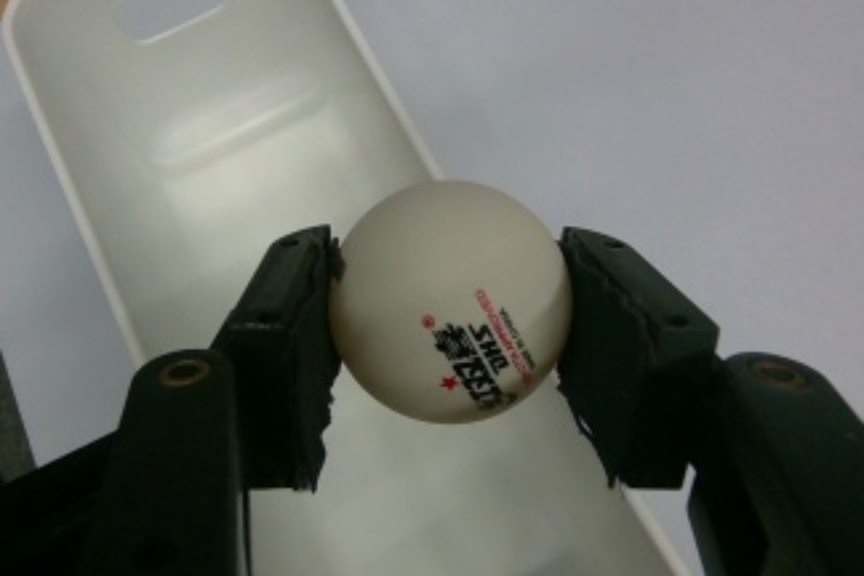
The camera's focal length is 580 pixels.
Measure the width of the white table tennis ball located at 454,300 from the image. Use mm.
38mm
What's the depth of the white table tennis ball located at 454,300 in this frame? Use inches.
3.3in
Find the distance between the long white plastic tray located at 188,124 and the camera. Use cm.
26.0cm
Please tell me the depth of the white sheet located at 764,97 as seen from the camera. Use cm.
25.4cm
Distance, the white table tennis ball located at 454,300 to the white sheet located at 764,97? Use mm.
243mm
